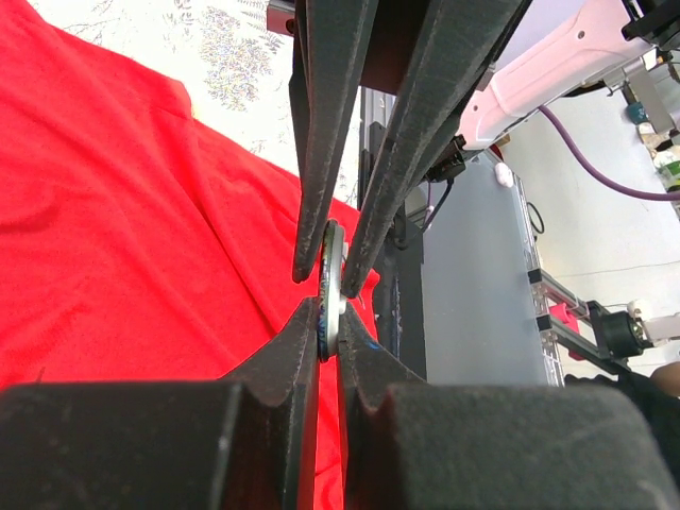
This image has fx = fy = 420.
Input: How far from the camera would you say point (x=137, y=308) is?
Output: approximately 318 millimeters
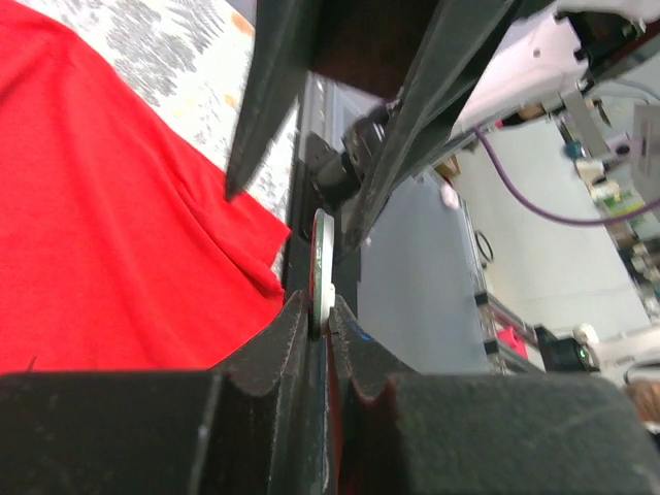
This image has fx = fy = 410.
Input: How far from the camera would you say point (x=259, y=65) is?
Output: approximately 112 millimeters
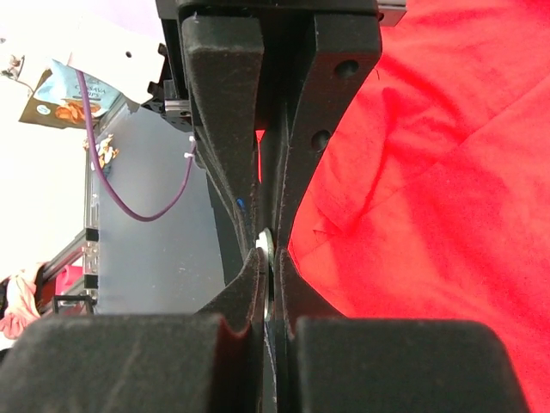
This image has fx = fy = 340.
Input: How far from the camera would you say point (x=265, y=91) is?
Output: approximately 134 millimeters
